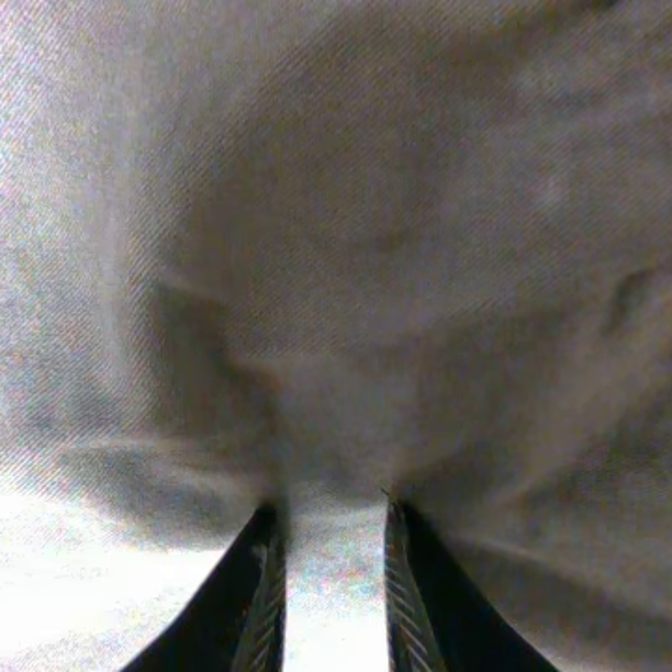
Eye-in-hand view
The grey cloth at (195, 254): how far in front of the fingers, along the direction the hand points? 8 millimeters
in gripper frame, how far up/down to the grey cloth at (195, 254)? 46 millimeters up
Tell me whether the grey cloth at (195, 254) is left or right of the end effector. left
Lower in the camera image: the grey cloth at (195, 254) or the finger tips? the finger tips
